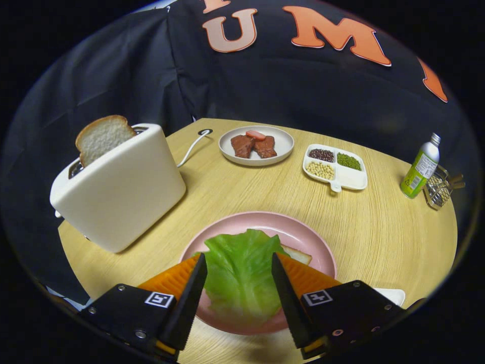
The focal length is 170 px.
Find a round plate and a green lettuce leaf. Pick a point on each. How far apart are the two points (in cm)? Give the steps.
Round plate: pixel (283, 147), depth ≈ 43.8 cm
Green lettuce leaf: pixel (240, 284), depth ≈ 13.7 cm
Offset in the image plane ≈ 26.7 cm
Depth offset = 43.8 − 13.7 = 30.1 cm
Straight-line distance = √(offset in the image plane² + depth offset²) = √(26.7² + 30.1²) = 40.2 cm
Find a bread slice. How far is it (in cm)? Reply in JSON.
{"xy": [107, 132], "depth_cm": 16.7}
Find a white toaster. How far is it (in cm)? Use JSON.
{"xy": [112, 196], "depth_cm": 18.0}
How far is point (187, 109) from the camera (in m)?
0.911
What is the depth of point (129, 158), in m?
0.184
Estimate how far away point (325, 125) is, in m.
0.556
